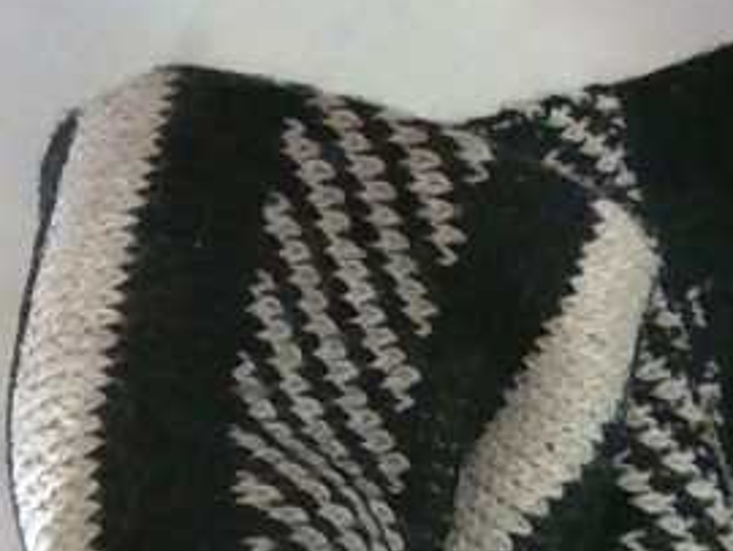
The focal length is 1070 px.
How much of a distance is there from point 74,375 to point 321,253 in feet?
0.074

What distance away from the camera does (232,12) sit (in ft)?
0.449

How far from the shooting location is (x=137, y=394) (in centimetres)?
7.7

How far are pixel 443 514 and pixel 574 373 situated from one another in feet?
0.060

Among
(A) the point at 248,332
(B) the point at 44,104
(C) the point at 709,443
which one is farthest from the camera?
(B) the point at 44,104

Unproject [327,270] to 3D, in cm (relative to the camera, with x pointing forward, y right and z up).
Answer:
(8.8, -0.3, 0.0)

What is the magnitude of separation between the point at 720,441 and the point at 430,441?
0.036 metres

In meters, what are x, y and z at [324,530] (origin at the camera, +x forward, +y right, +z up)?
(0.075, -0.003, -0.018)

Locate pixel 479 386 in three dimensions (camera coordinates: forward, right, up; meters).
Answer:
(0.093, 0.009, -0.010)

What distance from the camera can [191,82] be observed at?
0.092 metres

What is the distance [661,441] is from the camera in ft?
0.345

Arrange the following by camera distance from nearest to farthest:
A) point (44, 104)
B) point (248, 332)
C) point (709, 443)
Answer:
1. point (248, 332)
2. point (709, 443)
3. point (44, 104)

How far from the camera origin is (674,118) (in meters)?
0.122

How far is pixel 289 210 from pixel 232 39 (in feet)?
0.177

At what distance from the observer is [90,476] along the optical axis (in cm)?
7.4

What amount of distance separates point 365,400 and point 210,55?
6.4 centimetres

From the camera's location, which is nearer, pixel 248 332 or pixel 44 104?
pixel 248 332

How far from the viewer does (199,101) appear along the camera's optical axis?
0.297ft

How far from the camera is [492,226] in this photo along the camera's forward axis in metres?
0.096

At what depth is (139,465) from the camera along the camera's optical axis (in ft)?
0.243

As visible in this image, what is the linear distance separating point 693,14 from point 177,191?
0.083m

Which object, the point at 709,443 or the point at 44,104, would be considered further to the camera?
the point at 44,104

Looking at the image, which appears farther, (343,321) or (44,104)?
(44,104)
